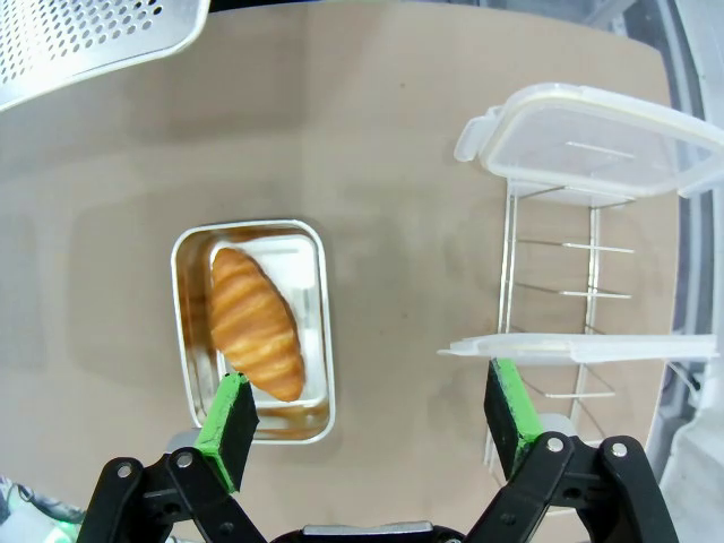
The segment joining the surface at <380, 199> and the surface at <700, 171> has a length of 279 millimetres.
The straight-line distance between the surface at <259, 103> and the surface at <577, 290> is 349 millimetres.
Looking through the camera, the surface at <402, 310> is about 367 millimetres away.
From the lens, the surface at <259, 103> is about 350 millimetres away.
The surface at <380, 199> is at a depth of 357 millimetres.
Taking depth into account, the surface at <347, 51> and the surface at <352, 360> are 287 millimetres apart.
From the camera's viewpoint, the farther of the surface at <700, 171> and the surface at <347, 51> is the surface at <347, 51>.
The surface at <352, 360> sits 373 millimetres from the camera.
